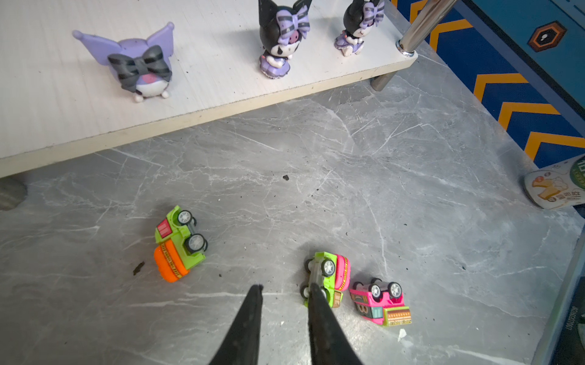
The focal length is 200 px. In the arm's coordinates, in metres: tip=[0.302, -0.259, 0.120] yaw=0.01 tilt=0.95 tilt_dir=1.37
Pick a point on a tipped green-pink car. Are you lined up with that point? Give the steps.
Tipped green-pink car: at (327, 277)
Going straight down, the gripper lands at: (250, 292)
Error right in the picture ≈ 0.064 m
Error up in the picture ≈ 0.010 m
Picture right, in the arm's axes = (cos(yaw), sin(yaw)) = (cos(0.01), sin(0.01)) = (1.000, 0.010)
Picture up, in the arm's axes = (-sin(yaw), cos(yaw)) = (-0.010, 1.000)
Move = error right × picture right + error up × picture up = 0.064 × (1.000, 0.010) + 0.010 × (-0.010, 1.000) = (0.064, 0.011) m
Target = tip + move = (0.302, -0.259) + (0.064, 0.011) = (0.366, -0.248) m
Length of the move = √(0.064² + 0.011²) = 0.065 m
Lined up (within 0.02 m)? 0.065 ≥ 0.02, so no
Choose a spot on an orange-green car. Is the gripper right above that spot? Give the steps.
Orange-green car: at (179, 245)
Going straight down, the gripper lands at: (250, 292)
Error right in the picture ≈ -0.063 m
Error up in the picture ≈ 0.033 m
Picture right, in the arm's axes = (cos(yaw), sin(yaw)) = (cos(0.01), sin(0.01)) = (1.000, 0.010)
Picture up, in the arm's axes = (-sin(yaw), cos(yaw)) = (-0.010, 1.000)
Move = error right × picture right + error up × picture up = -0.063 × (1.000, 0.010) + 0.033 × (-0.010, 1.000) = (-0.063, 0.032) m
Target = tip + move = (0.302, -0.259) + (-0.063, 0.032) = (0.239, -0.227) m
Length of the move = √((-0.063)² + 0.032²) = 0.071 m
Lined up (within 0.02 m)? 0.071 ≥ 0.02, so no
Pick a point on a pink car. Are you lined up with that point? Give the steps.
Pink car: at (379, 300)
Going straight down, the gripper lands at: (250, 292)
Error right in the picture ≈ 0.115 m
Error up in the picture ≈ -0.008 m
Picture right, in the arm's axes = (cos(yaw), sin(yaw)) = (cos(0.01), sin(0.01)) = (1.000, 0.010)
Picture up, in the arm's axes = (-sin(yaw), cos(yaw)) = (-0.010, 1.000)
Move = error right × picture right + error up × picture up = 0.115 × (1.000, 0.010) + (-0.008) × (-0.010, 1.000) = (0.115, -0.007) m
Target = tip + move = (0.302, -0.259) + (0.115, -0.007) = (0.417, -0.266) m
Length of the move = √(0.115² + (-0.007)²) = 0.115 m
Lined up (within 0.02 m)? 0.115 ≥ 0.02, so no
